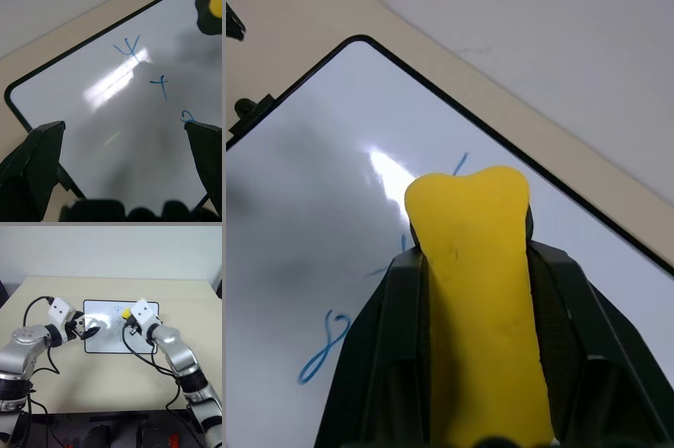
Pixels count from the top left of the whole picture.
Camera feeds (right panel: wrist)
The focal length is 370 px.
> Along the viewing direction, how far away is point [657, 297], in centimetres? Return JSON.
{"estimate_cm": 16.0}
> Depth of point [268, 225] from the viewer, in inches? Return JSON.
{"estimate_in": 7.6}
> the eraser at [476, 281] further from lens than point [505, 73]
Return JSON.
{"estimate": false}
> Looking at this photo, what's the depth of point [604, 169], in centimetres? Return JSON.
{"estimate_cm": 19.7}
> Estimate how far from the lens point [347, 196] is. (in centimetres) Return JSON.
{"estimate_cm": 19.3}
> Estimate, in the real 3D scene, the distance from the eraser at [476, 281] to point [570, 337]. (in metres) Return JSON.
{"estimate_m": 0.027}
